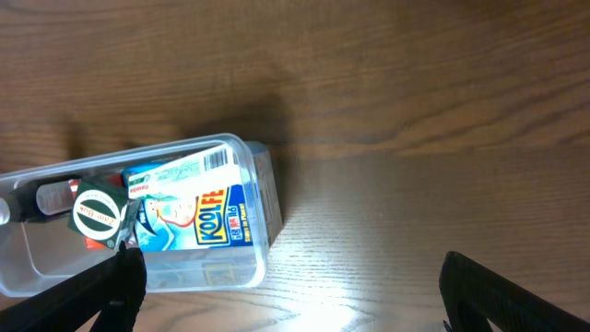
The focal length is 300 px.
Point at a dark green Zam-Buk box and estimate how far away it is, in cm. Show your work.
Position in the image: (103, 217)
Endpoints: (95, 239), (112, 185)
Span in the image = sqrt((112 - 95)^2 + (239 - 185)^2) = 57 px
Actual span ≈ 6.4 cm
Depth = focal length * actual span / span in the image = 300 * 6.4 / 57 = 33.7 cm
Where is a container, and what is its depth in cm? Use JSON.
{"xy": [46, 254], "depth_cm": 36.4}
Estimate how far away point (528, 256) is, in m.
0.288
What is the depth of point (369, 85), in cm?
30.1
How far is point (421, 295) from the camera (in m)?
0.317
